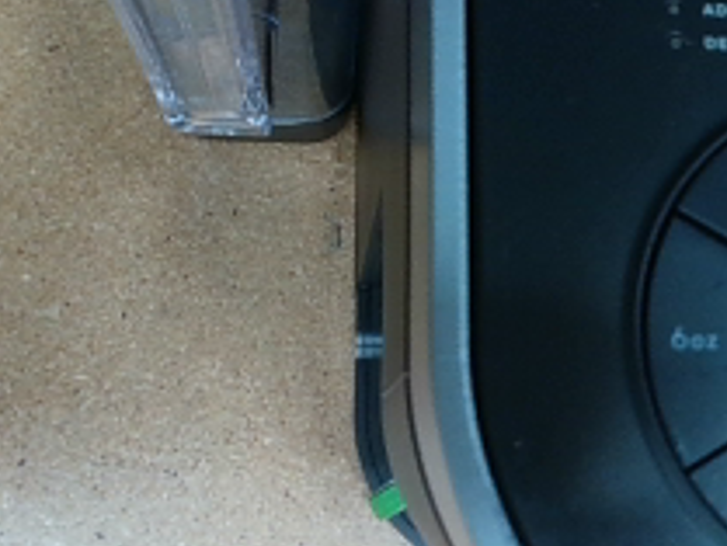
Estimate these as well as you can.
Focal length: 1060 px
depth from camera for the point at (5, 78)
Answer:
Approx. 451 millimetres.
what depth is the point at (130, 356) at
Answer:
Approx. 434 millimetres.
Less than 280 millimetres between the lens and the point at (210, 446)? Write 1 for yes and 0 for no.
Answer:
0
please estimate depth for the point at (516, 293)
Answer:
Approx. 134 millimetres.
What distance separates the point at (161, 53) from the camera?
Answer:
Approx. 237 millimetres.
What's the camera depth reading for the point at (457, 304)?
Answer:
Approx. 134 millimetres.
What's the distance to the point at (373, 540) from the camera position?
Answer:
Approx. 427 millimetres.
